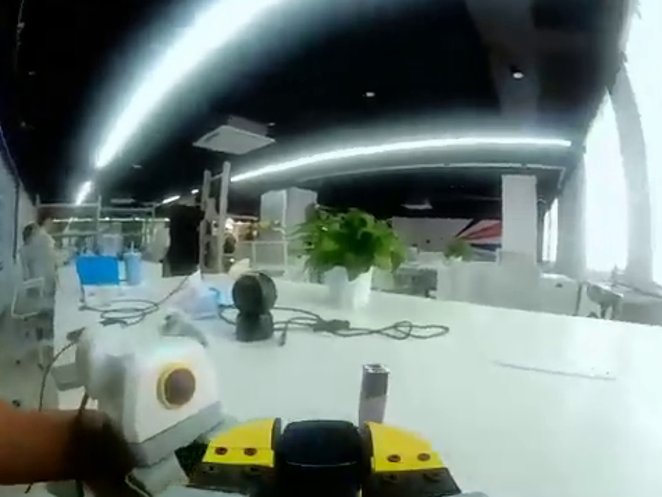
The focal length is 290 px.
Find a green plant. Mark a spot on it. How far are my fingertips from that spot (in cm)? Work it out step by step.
Where the fingertips would meet: at (358, 401), depth ≈ 12.8 cm
Green plant: at (355, 241), depth ≈ 88.0 cm
Ahead = object depth - fingertip depth = 88.0 - 12.8 = 75.2 cm
Right of the fingertips ≈ 5.4 cm
Down from the fingertips ≈ -17.6 cm
Distance = sqrt(ahead^2 + right^2 + down^2) = sqrt(75.2^2 + 5.4^2 + (-17.6)^2) = 77.4 cm
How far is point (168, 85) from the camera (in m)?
2.236
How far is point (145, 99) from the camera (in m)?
2.373
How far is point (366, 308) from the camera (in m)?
0.960
